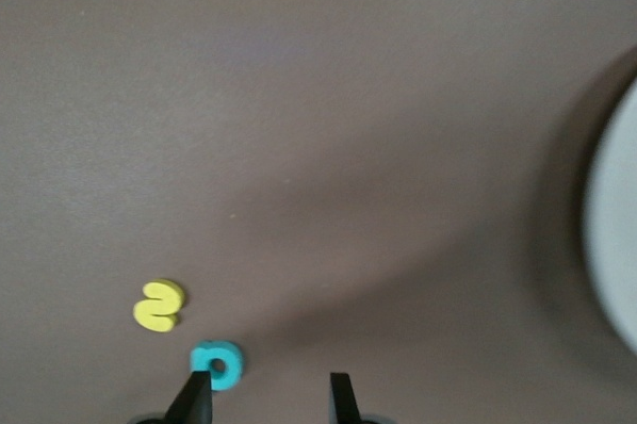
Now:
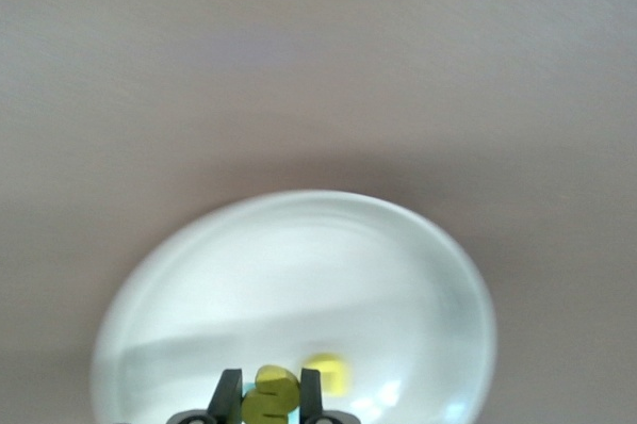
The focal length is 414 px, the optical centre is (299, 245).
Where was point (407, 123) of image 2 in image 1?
out of view
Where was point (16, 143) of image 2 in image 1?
[446, 55]
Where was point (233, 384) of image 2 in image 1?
on the gripper
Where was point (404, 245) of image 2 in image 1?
out of view
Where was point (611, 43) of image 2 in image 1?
out of view
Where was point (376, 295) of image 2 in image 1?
out of view
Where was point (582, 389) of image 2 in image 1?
out of view
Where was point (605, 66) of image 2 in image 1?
out of view
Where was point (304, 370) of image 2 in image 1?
on the gripper
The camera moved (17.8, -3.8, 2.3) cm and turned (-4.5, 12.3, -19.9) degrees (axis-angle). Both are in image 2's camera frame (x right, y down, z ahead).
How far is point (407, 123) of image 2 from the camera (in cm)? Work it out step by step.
Match in image 1: out of view, so can't triangulate
Depth by eye ≈ 19.9 cm
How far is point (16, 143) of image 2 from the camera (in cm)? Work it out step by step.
Match in image 1: (446, 55)
Lens distortion: small
With the camera's turn undone = (446, 55) rotated by (4.5, -12.3, 19.9) degrees = (415, 74)
Disparity in x = 415 − 16 = 399 px
Pixels from centre = 415 − 299 = 116 px
Depth = (focal length × move right − pixels from centre × move ahead) ÷ disparity = (414 × 17.8 − 116 × 2.3) ÷ 399 = (7369.2 − 266.8) ÷ 399 = 7102.4 ÷ 399 = 17.8 cm
